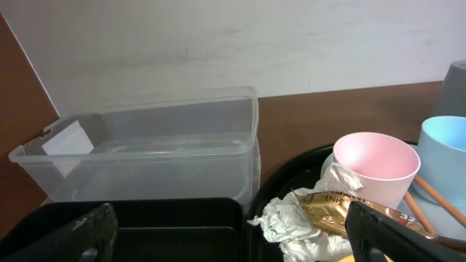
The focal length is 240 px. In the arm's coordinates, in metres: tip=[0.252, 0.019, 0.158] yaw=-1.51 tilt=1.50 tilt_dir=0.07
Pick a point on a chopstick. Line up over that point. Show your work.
Chopstick: pixel (447, 207)
Where the gripper would land: below the picture
Error right in the picture: about 0.202 m
Error up in the picture: about 0.102 m
Picture right, in the arm's axes = (cos(yaw), sin(yaw)) = (cos(-1.51), sin(-1.51)) = (0.061, -0.998)
Picture up, in the arm's axes = (-sin(yaw), cos(yaw)) = (0.998, 0.061)
Move = error right * picture right + error up * picture up = 0.202 * (0.061, -0.998) + 0.102 * (0.998, 0.061) = (0.114, -0.195) m
New position = tip + move = (0.252, 0.019) + (0.114, -0.195) = (0.366, -0.176) m
Distance to move = sqrt(0.114^2 + (-0.195)^2) = 0.226 m
Lined up to begin with (within 0.02 m)? 0.226 >= 0.02, so no
